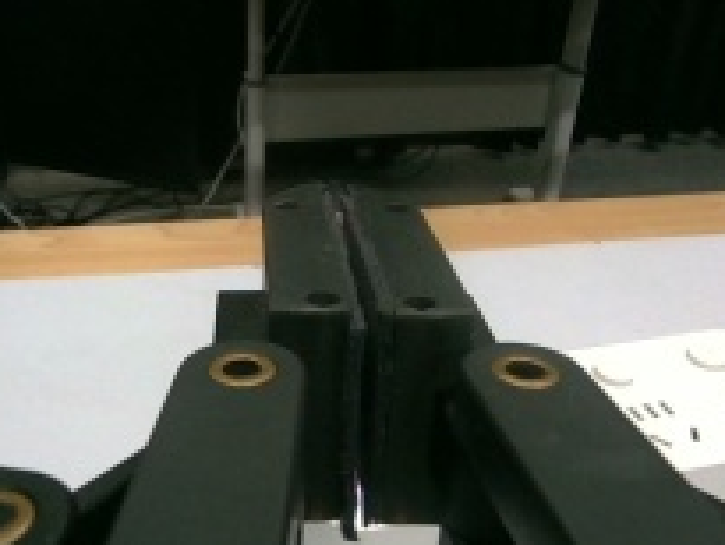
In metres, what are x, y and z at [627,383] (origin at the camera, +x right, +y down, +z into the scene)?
(0.096, 0.041, 0.291)

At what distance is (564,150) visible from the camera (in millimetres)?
1944

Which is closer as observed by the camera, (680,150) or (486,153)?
(486,153)

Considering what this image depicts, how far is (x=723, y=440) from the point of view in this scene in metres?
0.269

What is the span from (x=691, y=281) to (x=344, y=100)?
1.440 meters

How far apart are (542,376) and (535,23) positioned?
7.626ft

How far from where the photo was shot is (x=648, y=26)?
2.397 m

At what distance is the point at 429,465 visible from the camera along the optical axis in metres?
0.085

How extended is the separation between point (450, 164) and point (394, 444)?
224.5 centimetres

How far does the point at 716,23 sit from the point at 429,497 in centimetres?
266.8

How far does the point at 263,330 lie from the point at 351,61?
216.2cm

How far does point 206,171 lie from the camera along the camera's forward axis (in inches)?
81.13

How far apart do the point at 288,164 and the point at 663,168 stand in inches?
45.51

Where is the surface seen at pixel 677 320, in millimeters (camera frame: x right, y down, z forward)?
(153, 24, 394)

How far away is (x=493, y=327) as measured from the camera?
1.234 ft

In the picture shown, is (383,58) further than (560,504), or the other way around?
(383,58)

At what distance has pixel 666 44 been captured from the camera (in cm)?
243.8

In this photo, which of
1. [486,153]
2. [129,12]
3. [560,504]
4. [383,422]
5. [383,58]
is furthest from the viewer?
[486,153]

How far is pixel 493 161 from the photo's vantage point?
233.0 cm

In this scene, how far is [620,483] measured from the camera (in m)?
0.062

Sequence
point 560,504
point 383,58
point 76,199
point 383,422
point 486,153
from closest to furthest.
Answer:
point 560,504
point 383,422
point 76,199
point 383,58
point 486,153

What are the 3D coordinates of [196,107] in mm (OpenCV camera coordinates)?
(-420, -413, 1896)

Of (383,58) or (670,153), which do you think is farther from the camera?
(670,153)
